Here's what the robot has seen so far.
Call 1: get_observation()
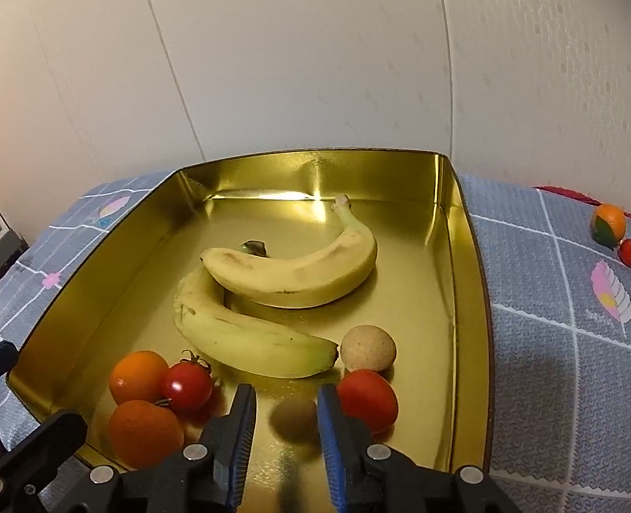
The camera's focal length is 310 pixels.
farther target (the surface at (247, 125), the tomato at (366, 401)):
The surface at (247, 125).
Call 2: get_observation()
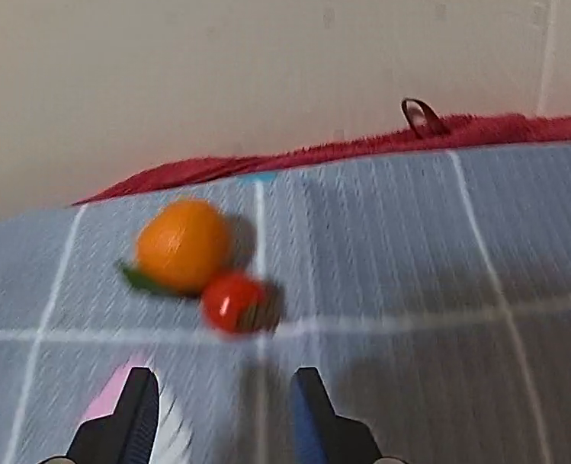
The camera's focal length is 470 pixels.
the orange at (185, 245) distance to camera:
19 centimeters.
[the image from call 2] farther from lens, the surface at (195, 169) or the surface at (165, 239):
The surface at (195, 169).
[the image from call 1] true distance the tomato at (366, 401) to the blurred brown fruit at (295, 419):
4 centimeters.
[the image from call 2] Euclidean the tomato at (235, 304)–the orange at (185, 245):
3 centimeters.
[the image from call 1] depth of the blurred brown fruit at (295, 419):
14 centimeters.
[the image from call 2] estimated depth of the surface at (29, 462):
15 centimeters.
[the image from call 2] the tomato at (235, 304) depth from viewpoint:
18 centimeters.
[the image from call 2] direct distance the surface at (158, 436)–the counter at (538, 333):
16 centimeters.
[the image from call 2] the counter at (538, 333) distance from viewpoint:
17 centimeters.
